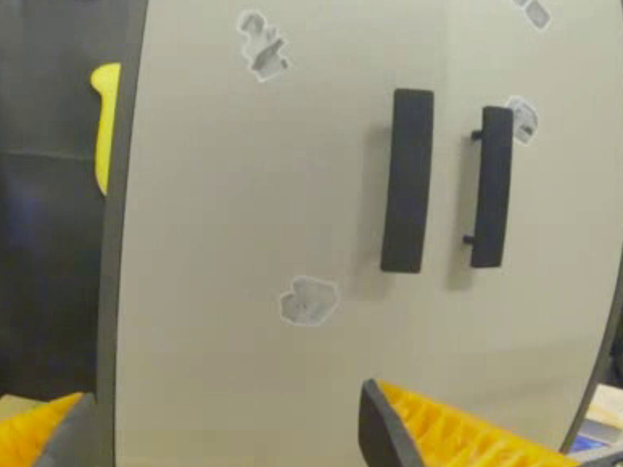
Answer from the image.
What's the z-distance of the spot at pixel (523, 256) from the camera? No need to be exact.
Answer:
45 cm
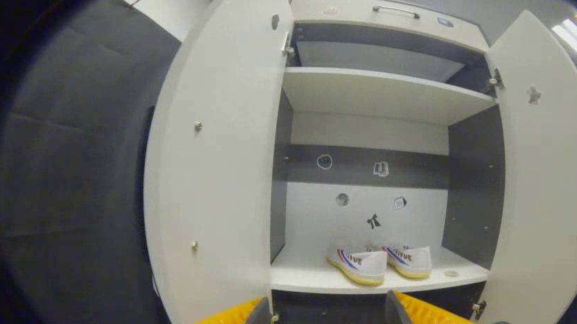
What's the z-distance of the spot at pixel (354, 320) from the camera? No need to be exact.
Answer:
36 cm
